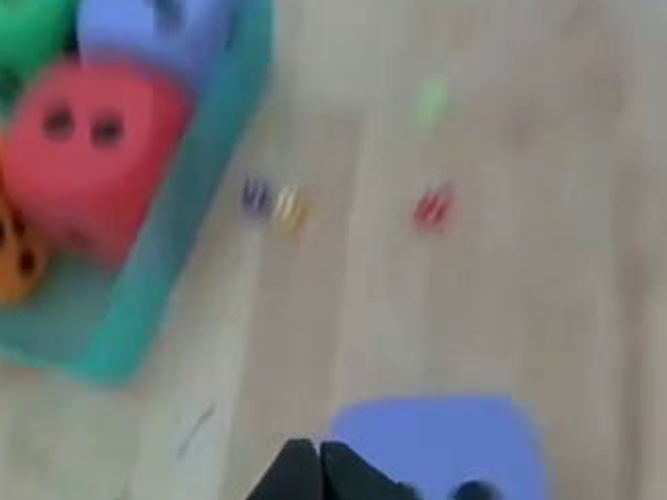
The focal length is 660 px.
Q1. How much should the claw move across and up or down to aim at the green die at (9, 19)? [mm] Use a full sentence.
A1. The sideways and vertical offset from the gripper's axis to the green die at (9, 19) is 134 mm to the left and 99 mm up.

Q2. how far till the fingertips are even with the red die at (103, 115)
[mm] Use a full sentence.
A2. The forward distance from the fingertips along the gripper's axis to the red die at (103, 115) is 218 mm.

Q3. what depth is the teal tray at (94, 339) at
[mm] Use a full sentence.
A3. The camera sees the teal tray at a depth of 294 mm.

Q4. Measure the sideways offset of the red die at (103, 115) from the jaws. [mm] Use a full sentence.
A4. Measured left/right from the fingertips, the red die at (103, 115) sits 80 mm to the left.

Q5. Please report the left/right offset of the teal tray from the gripper. [mm] Use a full sentence.
A5. The left-right offset of the teal tray with respect to the end effector is 82 mm to the left.

Q6. What forward distance along the gripper's pointing direction separates the fingertips from the green die at (9, 19)? [mm] Use a full sentence.
A6. The approach-axis offset between the TCP and the green die at (9, 19) is 265 mm.

